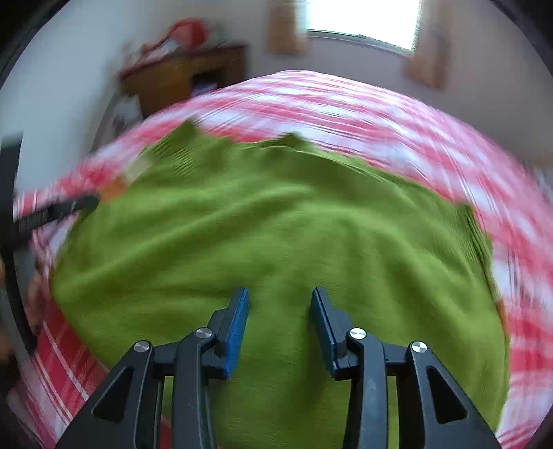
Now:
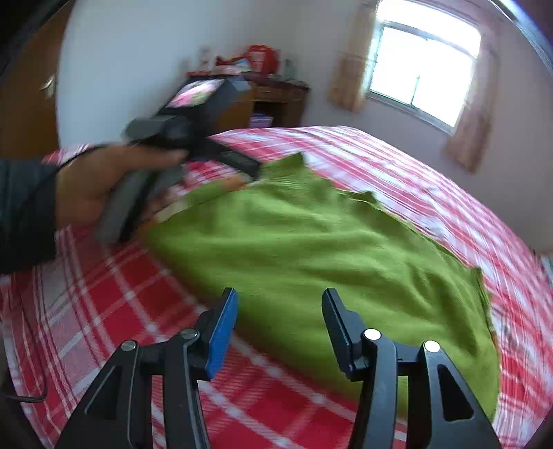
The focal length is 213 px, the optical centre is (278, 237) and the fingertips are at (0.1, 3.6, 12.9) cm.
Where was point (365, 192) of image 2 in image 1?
[287, 136]
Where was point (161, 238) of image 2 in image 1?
[53, 287]
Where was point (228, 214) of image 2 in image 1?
[101, 233]
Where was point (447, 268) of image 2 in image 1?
[420, 215]
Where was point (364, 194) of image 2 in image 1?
[285, 138]
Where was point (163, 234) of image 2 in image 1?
[54, 285]
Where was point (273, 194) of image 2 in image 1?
[156, 184]
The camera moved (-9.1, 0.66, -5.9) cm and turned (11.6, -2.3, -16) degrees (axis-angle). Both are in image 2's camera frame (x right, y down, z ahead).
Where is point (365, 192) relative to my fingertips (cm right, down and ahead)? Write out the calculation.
Same point in image 1: (287, 136)
Lens distortion: too large to triangulate
Depth ≈ 31.0 cm
Right of the camera ≈ 13.8 cm
Down from the camera ≈ -7.1 cm
Offset = (right, down, depth) - fingertips = (13.8, -7.1, 31.0) - (0.1, 3.6, 12.9) = (13.7, -10.7, 18.1) cm
Between the fingers? no
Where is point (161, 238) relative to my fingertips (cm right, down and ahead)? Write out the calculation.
Same point in image 1: (53, 287)
Lens distortion: too large to triangulate
Depth ≈ 16.0 cm
Right of the camera ≈ -9.8 cm
Down from the camera ≈ 0.0 cm
Offset = (right, down, depth) - fingertips = (-9.8, 0.0, 16.0) - (0.1, 3.6, 12.9) = (-9.9, -3.6, 3.1) cm
Between the fingers? no
